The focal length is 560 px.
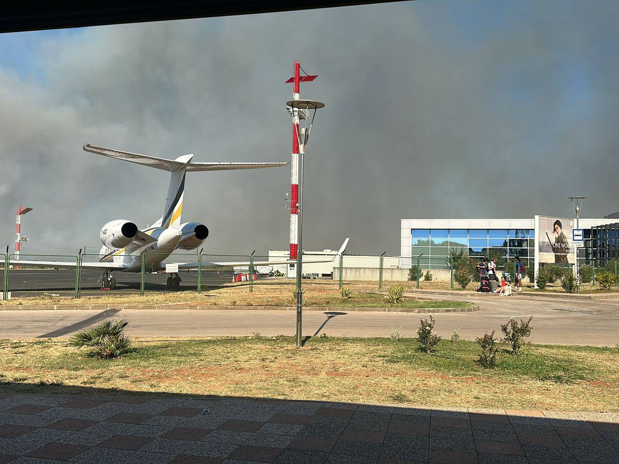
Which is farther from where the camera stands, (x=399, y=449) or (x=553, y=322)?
(x=553, y=322)

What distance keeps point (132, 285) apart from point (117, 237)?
10801 mm

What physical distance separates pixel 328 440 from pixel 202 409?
164cm

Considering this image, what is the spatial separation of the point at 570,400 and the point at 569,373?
1672mm

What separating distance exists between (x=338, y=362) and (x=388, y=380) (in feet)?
4.77

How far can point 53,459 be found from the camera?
432cm

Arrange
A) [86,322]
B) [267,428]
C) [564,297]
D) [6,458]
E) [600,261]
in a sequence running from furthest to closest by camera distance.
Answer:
[600,261] > [564,297] > [86,322] > [267,428] > [6,458]

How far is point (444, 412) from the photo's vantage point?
19.0 feet

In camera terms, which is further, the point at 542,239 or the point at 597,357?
the point at 542,239

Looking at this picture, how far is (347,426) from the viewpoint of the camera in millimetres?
5244

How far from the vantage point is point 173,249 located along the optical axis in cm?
2693

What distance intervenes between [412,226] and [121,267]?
4371 centimetres

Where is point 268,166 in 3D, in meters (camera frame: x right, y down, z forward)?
(-2.35, -3.73, 31.91)

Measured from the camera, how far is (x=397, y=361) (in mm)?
8907

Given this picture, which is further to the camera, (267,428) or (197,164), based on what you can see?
(197,164)

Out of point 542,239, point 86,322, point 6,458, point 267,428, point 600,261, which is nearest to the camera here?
point 6,458

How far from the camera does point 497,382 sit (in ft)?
24.4

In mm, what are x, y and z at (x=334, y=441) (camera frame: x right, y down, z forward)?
(212, 1791, 4798)

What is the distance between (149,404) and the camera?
6019 mm

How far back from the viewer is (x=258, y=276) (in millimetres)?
59797

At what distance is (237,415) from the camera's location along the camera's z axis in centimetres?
561

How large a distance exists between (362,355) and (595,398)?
3.69 m

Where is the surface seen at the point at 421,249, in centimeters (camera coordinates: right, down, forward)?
(1313, 204, 6619)
